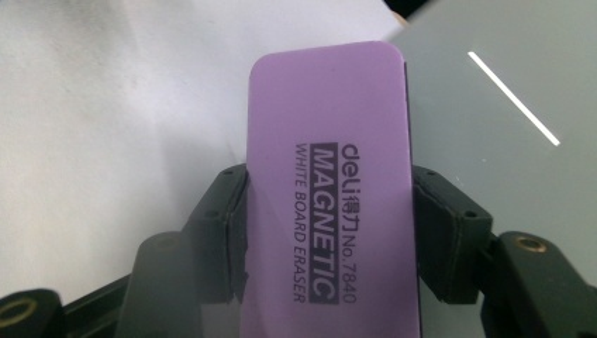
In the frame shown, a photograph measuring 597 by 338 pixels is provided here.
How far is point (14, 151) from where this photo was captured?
0.113m

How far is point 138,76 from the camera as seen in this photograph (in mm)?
159

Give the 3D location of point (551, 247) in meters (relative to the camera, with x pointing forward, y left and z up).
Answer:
(0.062, -0.052, -0.016)

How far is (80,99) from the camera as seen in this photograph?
137 millimetres

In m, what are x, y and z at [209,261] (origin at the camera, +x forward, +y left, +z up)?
(0.068, 0.020, -0.021)

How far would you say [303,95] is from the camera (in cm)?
8.7

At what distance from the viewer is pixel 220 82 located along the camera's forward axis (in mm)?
186

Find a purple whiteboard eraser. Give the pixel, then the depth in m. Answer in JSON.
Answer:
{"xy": [327, 183], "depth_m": 0.080}

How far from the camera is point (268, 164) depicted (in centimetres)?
8.5

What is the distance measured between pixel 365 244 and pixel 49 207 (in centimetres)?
11.0

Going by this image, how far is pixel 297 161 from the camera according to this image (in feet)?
0.273

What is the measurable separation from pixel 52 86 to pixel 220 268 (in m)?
0.126

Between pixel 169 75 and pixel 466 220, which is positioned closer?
pixel 466 220

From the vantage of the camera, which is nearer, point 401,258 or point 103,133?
point 401,258

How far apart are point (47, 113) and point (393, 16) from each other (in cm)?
42.2

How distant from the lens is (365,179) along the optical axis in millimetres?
79

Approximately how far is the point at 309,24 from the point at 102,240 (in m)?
0.250

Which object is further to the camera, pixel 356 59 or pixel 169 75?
pixel 169 75
